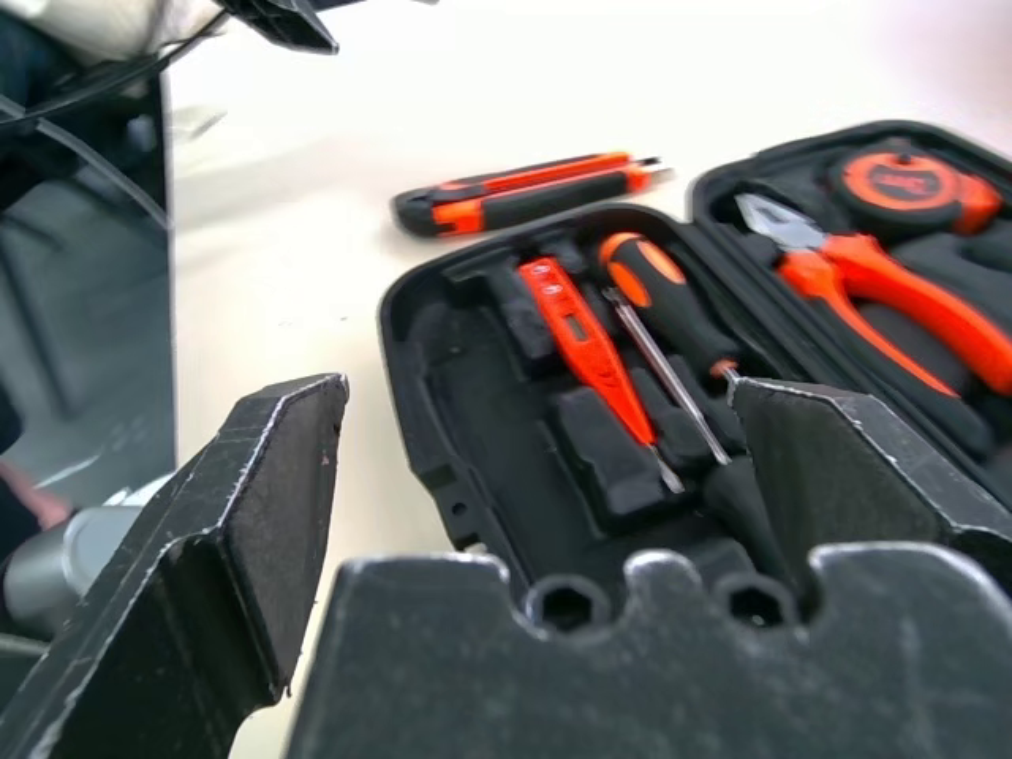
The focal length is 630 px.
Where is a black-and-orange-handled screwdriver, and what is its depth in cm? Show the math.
Pixel: (490, 201)
Opposite edges: (397, 219), (667, 168)
Apparent size = √((667 - 397)² + (219 - 168)²) = 275 px
Actual size ≈ 15.1 cm
Distance from the camera = focal length · actual size / apparent size = 630 · 15.1 / 275 = 34.6 cm
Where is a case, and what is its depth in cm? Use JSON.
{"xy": [535, 475], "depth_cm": 22.5}
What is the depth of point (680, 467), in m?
0.209
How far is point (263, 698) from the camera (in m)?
0.068
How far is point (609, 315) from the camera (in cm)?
26.5
